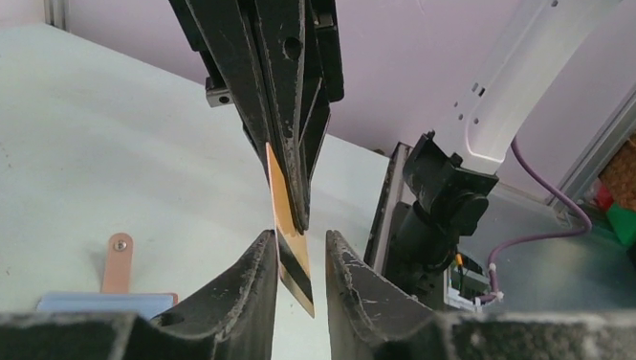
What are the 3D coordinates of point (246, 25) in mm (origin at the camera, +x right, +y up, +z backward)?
(-30, 64, -172)

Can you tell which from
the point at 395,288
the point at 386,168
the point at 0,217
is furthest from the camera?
the point at 386,168

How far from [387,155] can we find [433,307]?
39.8 cm

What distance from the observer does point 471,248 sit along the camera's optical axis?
0.565m

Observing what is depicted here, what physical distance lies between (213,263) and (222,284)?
330mm

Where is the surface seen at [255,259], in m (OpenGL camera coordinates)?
(-0.017, -0.022, -0.110)

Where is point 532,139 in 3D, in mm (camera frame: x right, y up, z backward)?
(365, 69, -711)

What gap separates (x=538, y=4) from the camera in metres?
0.341

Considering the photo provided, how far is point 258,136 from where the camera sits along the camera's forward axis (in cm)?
18.3

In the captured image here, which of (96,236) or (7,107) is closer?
(96,236)

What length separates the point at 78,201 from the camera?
0.422 m

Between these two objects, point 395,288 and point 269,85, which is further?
point 269,85

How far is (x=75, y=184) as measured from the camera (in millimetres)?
442

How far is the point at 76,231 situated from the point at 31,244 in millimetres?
39

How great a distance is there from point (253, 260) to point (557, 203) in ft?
2.512

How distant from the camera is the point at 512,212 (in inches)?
27.13

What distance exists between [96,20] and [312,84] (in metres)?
0.761

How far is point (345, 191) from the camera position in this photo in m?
0.589

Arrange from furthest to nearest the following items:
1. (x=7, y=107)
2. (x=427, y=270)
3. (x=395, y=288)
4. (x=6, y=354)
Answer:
1. (x=7, y=107)
2. (x=427, y=270)
3. (x=395, y=288)
4. (x=6, y=354)

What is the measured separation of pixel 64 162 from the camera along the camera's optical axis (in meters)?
0.466

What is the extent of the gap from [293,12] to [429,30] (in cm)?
56.0

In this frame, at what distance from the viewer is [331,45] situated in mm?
211

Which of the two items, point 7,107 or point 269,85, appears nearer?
point 269,85
